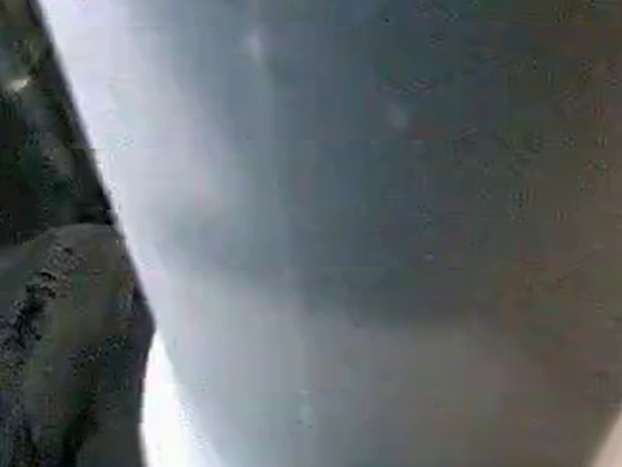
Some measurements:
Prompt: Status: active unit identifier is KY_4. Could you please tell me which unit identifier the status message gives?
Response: KY_4

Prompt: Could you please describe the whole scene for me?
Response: A smooth, blurry grey surface with a soft sheen fills most of the view, turning brownish toward the right. Along the left edge there is a dark, mottled area with a rounded grey-brown shape below it, and a bright white patch sits near the bottom left.

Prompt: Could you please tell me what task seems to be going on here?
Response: It isn't clear from this blurry close-up.

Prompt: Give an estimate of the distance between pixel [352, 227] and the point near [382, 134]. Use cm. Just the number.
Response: 0.7

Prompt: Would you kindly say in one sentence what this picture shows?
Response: It shows a blurry close-up of a smooth, greyish surface, with a dark background and a rounded grey-brown shape at the left.

